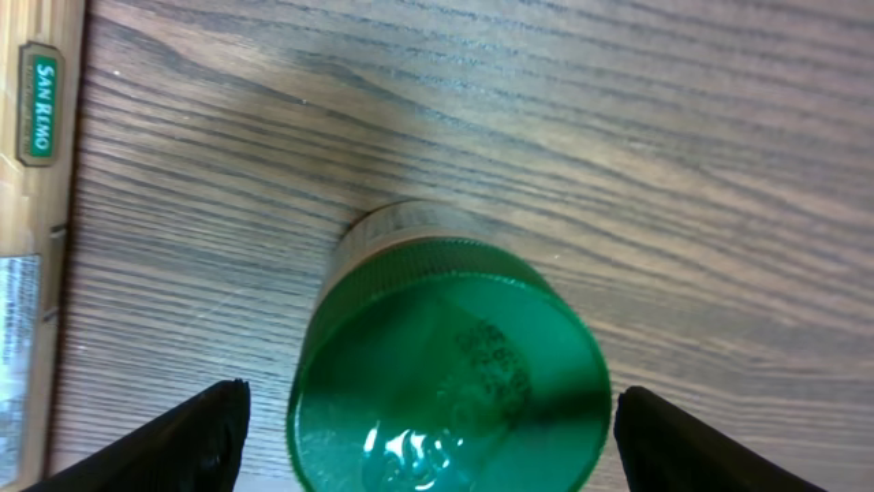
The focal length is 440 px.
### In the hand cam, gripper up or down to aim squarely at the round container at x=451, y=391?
up

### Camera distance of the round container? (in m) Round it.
0.08

